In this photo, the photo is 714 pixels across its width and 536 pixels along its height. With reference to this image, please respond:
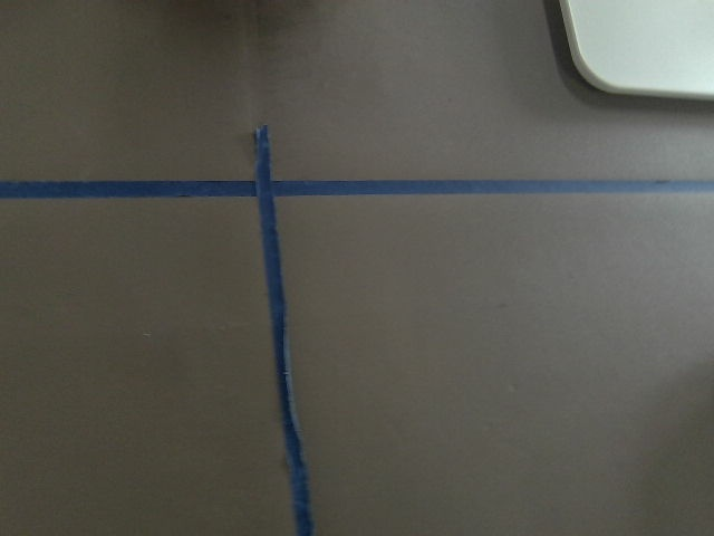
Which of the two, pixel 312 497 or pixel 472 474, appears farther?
pixel 472 474

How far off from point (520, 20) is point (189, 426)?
368mm

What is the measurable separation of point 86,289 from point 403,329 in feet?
0.602

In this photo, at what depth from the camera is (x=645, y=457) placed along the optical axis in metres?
0.335

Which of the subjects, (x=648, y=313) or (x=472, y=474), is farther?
(x=648, y=313)

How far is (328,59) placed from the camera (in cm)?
34.9

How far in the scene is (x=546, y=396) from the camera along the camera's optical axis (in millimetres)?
331

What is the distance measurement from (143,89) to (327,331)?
18.6cm

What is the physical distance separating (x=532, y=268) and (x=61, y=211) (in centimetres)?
29.2

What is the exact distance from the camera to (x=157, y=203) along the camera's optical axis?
0.308 meters

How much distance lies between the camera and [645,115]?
0.400 meters

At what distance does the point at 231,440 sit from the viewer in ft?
0.942

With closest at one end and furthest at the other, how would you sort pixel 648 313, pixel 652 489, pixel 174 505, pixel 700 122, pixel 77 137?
pixel 174 505, pixel 77 137, pixel 652 489, pixel 648 313, pixel 700 122

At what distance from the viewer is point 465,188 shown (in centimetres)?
35.3

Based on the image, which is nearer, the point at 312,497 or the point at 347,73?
the point at 312,497

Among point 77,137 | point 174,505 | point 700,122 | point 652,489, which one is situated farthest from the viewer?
point 700,122

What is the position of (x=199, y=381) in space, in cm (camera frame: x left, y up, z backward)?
(8.9, -6.2, -29.1)

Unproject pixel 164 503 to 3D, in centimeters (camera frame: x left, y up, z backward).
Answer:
(10.2, -12.3, -27.5)

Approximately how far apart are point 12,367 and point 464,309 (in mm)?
258

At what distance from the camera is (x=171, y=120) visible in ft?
1.047

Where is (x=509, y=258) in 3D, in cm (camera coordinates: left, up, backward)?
(-10.2, 0.8, -34.8)

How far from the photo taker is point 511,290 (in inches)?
13.49

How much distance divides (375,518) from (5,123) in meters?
0.307
